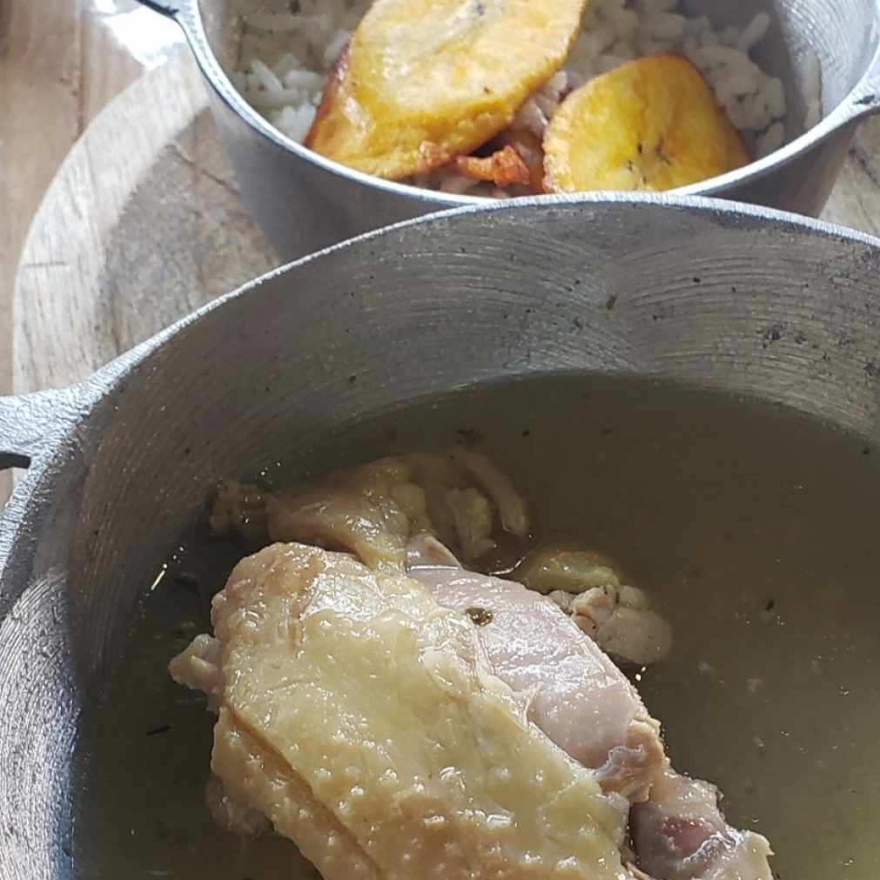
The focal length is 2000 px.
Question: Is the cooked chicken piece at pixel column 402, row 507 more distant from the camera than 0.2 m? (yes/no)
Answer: Yes

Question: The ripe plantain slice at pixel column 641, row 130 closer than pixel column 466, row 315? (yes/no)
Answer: No

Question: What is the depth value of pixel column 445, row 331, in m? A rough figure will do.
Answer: I'd say 0.39 m.

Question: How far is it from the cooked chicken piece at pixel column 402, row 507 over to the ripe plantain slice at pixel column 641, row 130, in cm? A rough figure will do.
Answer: Around 14 cm.

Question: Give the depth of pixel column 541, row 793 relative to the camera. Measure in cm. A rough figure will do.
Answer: 31 cm or so.

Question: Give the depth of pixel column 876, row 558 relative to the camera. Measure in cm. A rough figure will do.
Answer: 38 cm, roughly.

